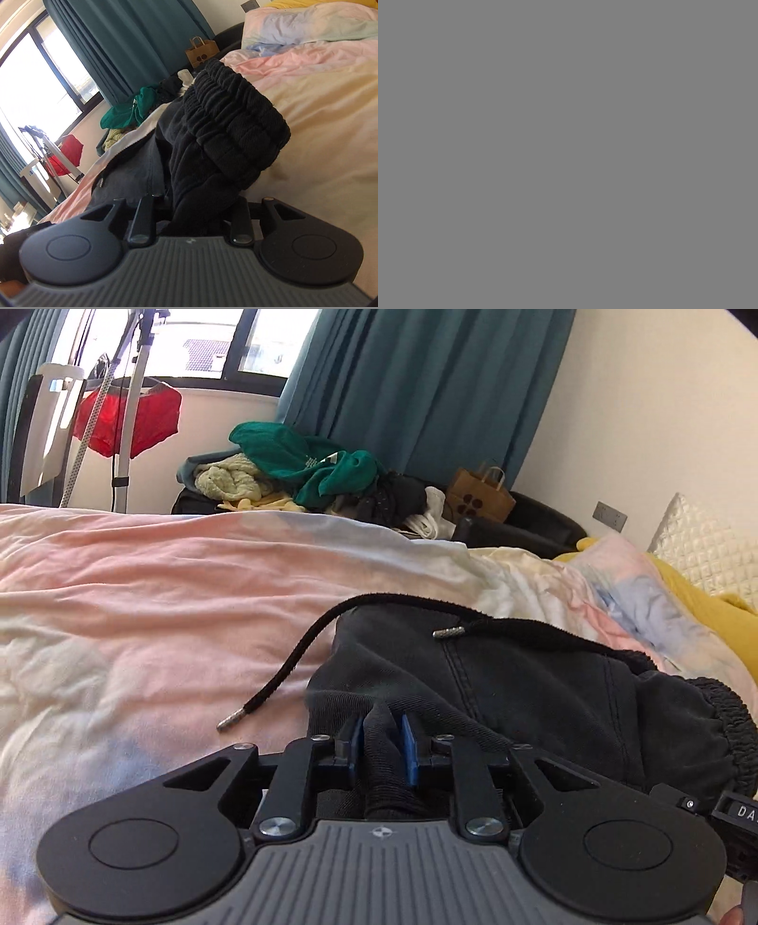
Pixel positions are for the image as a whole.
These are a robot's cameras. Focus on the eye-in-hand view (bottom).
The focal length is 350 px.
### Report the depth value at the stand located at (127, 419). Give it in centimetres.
The camera sees the stand located at (127, 419) at a depth of 63.3 centimetres.

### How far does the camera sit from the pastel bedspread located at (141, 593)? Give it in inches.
The range from the camera to the pastel bedspread located at (141, 593) is 10.4 inches.

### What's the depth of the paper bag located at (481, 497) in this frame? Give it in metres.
Measured from the camera, the paper bag located at (481, 497) is 1.491 metres away.

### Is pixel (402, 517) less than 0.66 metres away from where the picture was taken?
No

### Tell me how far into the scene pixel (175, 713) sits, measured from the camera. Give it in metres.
Pixel (175, 713) lies at roughly 0.193 metres from the camera.

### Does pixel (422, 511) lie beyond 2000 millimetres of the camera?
No

